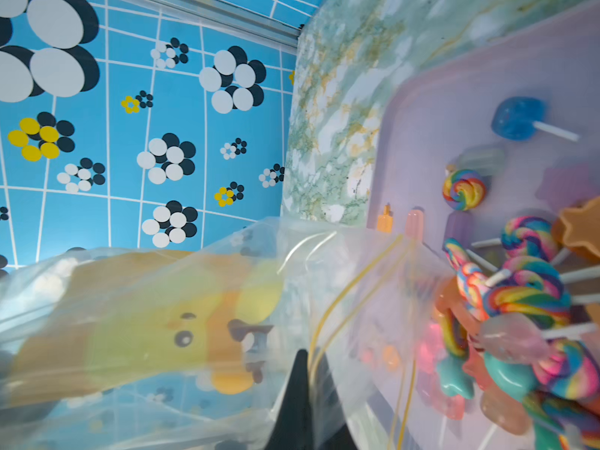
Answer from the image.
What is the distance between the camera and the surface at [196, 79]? About 54.4 cm
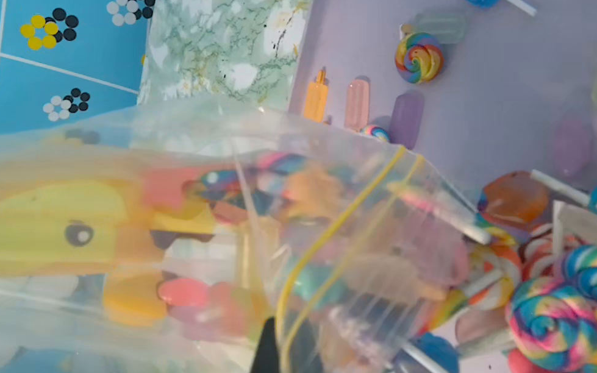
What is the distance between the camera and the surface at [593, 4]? About 15.7 cm
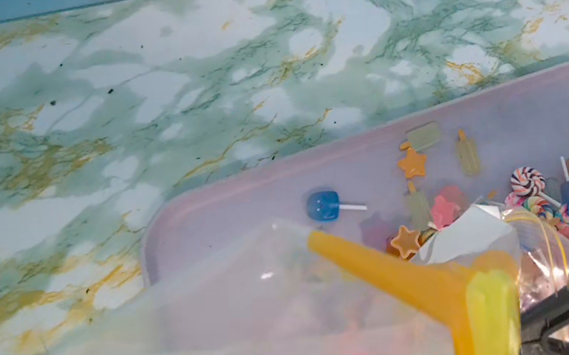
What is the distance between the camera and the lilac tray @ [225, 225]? About 37.3 cm
